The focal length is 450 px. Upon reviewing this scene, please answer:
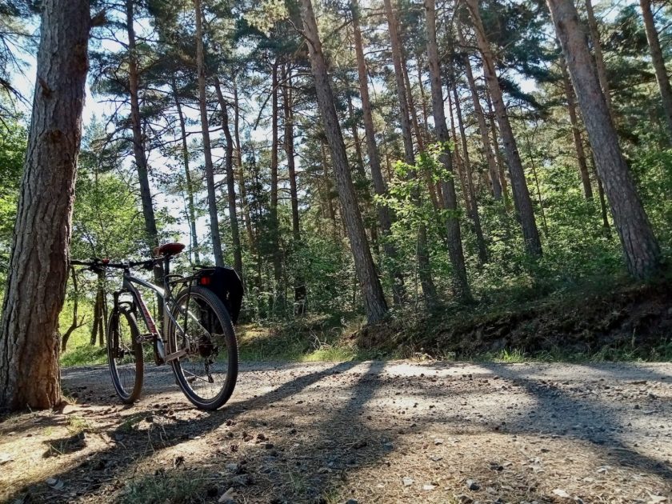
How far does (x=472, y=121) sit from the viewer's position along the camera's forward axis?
72.9ft

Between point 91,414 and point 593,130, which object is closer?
point 91,414

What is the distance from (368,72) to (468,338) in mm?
12205

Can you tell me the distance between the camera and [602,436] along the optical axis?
218 centimetres

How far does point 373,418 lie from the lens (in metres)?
2.82

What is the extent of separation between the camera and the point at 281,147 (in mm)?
20531

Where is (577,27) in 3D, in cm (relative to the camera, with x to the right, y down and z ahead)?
(382, -355, 706)

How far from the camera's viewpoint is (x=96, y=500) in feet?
6.07

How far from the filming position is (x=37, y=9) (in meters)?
8.79

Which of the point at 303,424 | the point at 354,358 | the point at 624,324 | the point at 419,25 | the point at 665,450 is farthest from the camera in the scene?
the point at 419,25

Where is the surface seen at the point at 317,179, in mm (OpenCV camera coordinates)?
(-972, -3744, 23062)

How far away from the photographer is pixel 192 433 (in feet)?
8.74

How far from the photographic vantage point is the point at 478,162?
27.8 meters

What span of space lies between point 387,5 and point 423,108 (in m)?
9.70

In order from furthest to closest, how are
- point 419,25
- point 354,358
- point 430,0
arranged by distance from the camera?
point 419,25
point 430,0
point 354,358

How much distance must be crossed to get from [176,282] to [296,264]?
36.6 feet

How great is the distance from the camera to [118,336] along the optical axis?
13.5ft

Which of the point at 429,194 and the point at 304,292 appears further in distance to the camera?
the point at 304,292

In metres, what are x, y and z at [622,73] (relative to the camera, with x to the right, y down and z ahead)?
(11.37, -7.09, 17.69)

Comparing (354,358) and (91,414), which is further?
(354,358)

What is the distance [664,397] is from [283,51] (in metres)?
14.5

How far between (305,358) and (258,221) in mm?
10055

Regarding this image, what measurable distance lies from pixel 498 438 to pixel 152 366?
675cm
